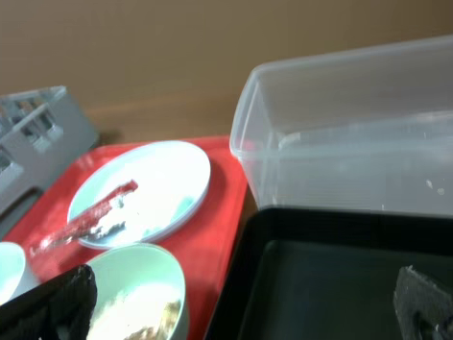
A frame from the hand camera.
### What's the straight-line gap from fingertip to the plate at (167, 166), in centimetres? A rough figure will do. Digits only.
36

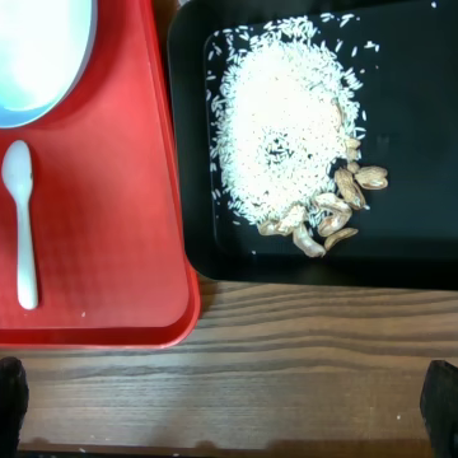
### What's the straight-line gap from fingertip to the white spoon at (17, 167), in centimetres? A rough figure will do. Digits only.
34

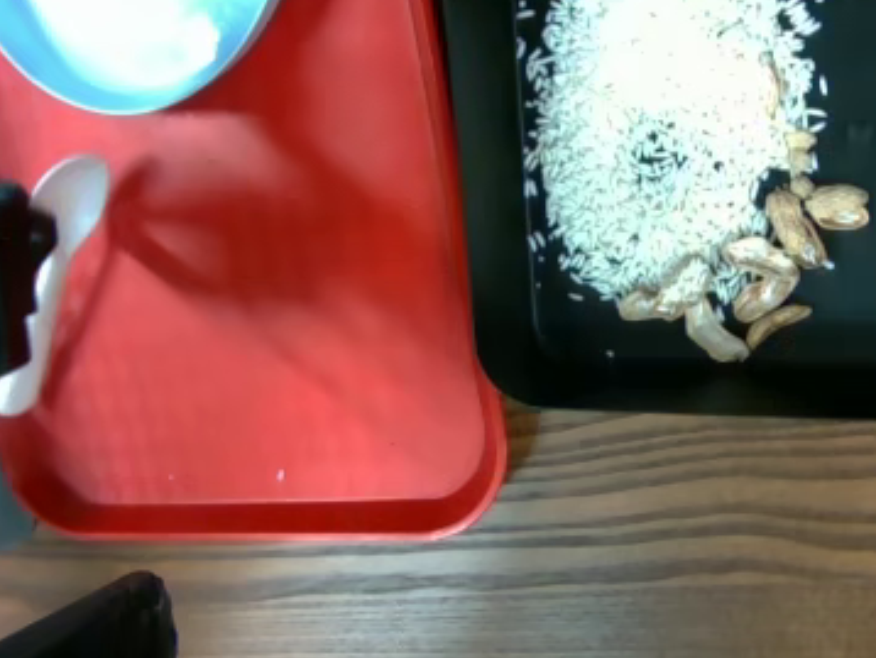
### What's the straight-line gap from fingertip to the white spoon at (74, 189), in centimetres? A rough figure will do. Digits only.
35

